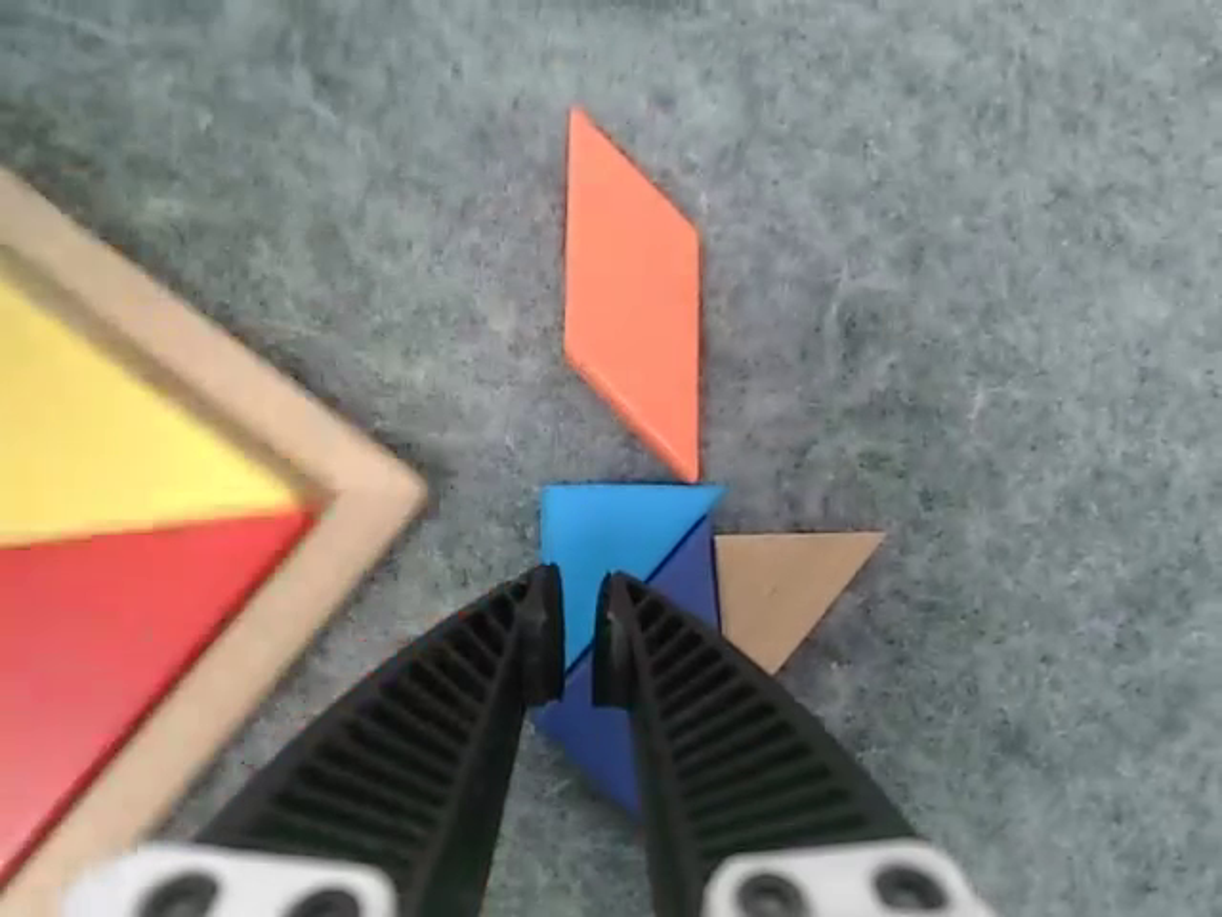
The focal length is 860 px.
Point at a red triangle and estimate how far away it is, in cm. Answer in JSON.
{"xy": [107, 616], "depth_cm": 13.9}
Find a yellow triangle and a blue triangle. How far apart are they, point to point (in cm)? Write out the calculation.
Yellow triangle: pixel (100, 453), depth ≈ 14.1 cm
Blue triangle: pixel (600, 526), depth ≈ 15.6 cm
Difference across the image ≈ 8.2 cm
Depth difference = 15.6 - 14.1 = 1.5 cm
Total distance = √(difference across the image² + depth difference²) = √(8.2² + 1.5²) = 8.3 cm
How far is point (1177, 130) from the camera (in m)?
0.208
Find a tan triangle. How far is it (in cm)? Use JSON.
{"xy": [778, 581], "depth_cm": 16.1}
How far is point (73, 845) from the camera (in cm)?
13.5
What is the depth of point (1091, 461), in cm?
18.7
